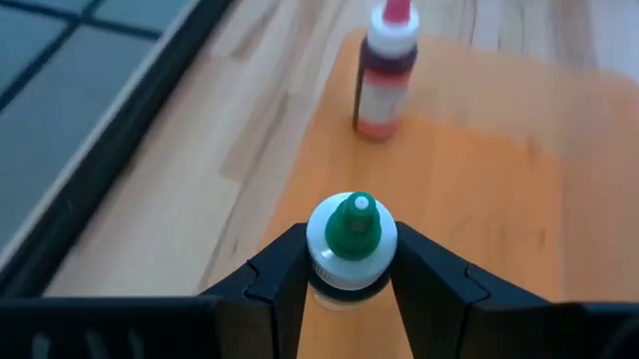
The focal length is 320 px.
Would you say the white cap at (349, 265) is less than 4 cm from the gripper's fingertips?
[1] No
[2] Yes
[2] Yes

